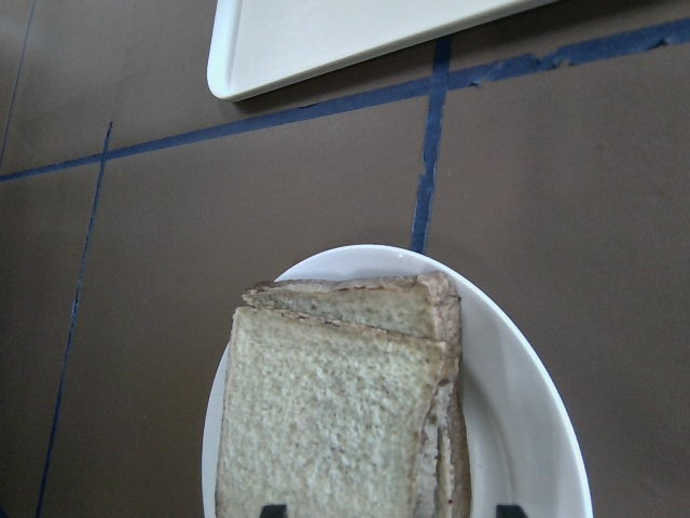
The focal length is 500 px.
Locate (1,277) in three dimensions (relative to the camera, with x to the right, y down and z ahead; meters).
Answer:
(-0.470, 0.028, 0.678)

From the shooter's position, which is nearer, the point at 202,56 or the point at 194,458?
the point at 194,458

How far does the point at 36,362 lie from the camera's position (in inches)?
21.38

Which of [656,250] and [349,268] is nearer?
[656,250]

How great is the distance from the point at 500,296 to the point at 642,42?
0.114m

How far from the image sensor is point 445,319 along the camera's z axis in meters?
0.184

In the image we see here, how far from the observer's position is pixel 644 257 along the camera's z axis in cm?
18.1

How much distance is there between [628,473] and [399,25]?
0.240m

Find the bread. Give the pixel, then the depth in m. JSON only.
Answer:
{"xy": [329, 422], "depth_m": 0.194}

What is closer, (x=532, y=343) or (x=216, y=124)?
(x=532, y=343)

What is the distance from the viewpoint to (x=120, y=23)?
0.555 metres

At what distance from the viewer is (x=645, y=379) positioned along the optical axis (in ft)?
0.572

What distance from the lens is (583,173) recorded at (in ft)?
0.658

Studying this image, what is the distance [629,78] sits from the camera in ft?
0.642

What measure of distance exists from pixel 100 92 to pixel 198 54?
200mm

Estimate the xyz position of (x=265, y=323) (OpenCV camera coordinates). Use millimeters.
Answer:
(-36, 30, 224)

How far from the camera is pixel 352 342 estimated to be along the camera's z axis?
19.4cm
